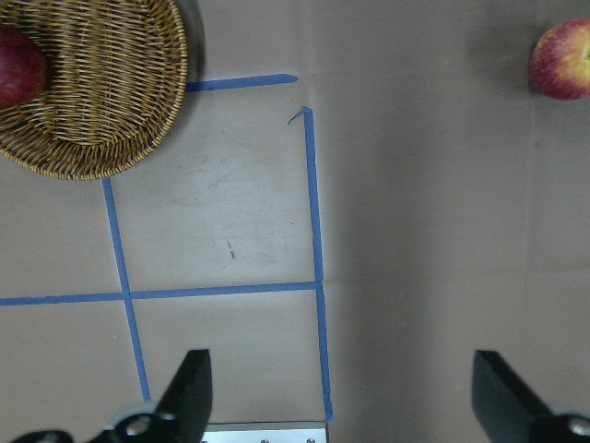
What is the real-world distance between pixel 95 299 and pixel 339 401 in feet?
1.103

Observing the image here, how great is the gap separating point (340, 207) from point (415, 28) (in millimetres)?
203

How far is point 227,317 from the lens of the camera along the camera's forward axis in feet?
1.739

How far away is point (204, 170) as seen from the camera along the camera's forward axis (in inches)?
19.17

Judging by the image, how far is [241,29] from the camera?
0.449 metres

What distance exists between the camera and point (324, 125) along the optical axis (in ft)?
1.538

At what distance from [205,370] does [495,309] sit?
1.503 feet

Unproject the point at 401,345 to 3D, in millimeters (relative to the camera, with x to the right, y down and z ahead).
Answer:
(126, 155, 528)

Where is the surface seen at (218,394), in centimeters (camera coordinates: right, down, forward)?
(-10.5, 22.8, 55.8)

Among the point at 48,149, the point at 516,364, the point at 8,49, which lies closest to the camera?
the point at 8,49

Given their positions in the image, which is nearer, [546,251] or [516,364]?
[546,251]

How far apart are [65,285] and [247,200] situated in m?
0.255

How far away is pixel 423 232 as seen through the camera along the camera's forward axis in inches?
19.33

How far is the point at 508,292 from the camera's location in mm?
502

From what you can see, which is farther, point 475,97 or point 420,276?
point 420,276

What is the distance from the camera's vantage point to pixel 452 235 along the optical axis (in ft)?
1.606

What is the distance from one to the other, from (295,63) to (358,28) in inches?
2.91

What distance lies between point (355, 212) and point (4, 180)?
0.414 m

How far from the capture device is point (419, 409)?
0.549m

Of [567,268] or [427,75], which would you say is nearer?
[427,75]

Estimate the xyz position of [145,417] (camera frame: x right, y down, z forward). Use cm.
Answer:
(-3.9, 4.9, 10.7)

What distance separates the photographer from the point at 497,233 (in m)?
0.485

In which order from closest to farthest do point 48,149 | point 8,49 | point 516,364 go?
point 8,49, point 48,149, point 516,364
